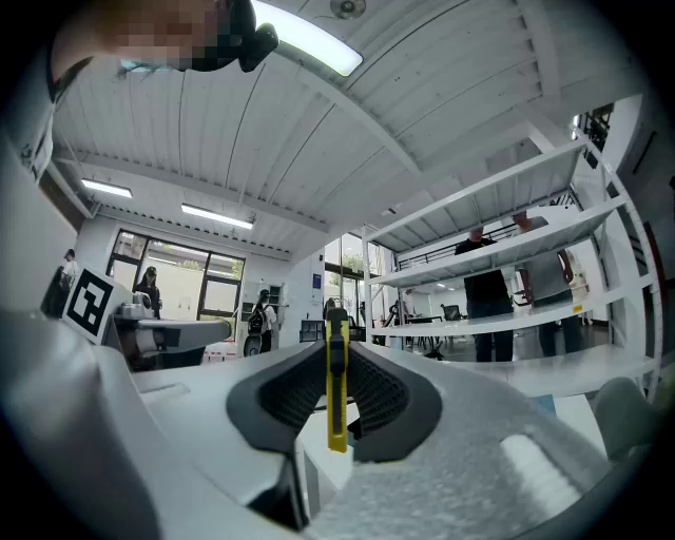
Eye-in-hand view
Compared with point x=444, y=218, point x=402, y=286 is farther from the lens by 439 mm.
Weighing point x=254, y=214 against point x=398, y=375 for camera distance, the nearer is point x=398, y=375.
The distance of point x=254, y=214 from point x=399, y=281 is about 2676 mm.
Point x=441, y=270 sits 1066 mm from the camera.
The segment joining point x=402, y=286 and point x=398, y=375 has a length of 1638 mm.
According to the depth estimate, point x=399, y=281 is 1331 mm from the camera.
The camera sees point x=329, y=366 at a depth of 96 mm.
